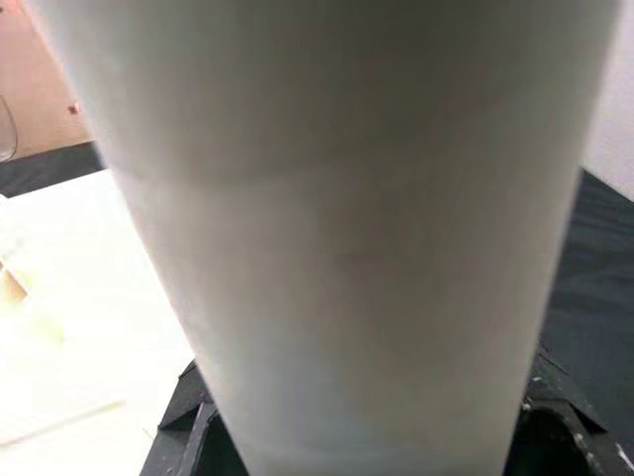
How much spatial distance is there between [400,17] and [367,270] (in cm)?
2.6

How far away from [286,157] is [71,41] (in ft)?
0.09

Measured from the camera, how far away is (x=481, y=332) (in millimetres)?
52

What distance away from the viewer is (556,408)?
61mm

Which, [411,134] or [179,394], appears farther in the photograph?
[179,394]

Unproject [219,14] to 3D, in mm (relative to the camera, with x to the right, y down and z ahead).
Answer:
(-9, -20, 37)

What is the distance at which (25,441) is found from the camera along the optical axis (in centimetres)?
22.3

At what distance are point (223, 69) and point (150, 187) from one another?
0.02 meters

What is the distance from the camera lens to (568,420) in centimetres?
6.0

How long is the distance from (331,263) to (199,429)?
3.6cm

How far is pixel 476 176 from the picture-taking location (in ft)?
0.14

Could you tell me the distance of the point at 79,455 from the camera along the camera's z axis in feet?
0.69

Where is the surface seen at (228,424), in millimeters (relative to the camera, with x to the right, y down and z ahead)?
(-14, 30, 64)

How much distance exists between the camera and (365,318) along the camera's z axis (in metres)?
0.05

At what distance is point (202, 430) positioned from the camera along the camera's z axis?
0.06m

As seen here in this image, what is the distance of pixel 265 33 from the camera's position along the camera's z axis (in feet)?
0.12

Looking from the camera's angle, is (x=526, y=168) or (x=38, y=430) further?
(x=38, y=430)

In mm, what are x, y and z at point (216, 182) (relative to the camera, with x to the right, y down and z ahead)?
(-11, -6, 43)

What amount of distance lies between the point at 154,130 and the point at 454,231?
1.36 inches

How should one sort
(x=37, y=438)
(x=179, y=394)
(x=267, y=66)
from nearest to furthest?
(x=267, y=66) → (x=179, y=394) → (x=37, y=438)

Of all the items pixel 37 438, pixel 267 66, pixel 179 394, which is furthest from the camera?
pixel 37 438

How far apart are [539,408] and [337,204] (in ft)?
0.16

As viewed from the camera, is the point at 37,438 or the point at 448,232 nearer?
the point at 448,232
